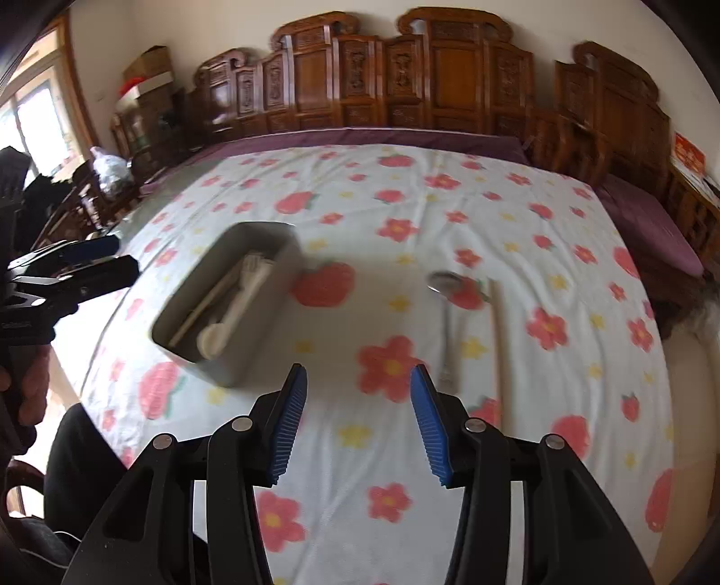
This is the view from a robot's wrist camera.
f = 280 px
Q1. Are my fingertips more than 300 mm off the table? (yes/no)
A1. No

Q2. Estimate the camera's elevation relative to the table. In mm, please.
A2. 240 mm

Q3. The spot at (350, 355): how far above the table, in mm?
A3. 0 mm

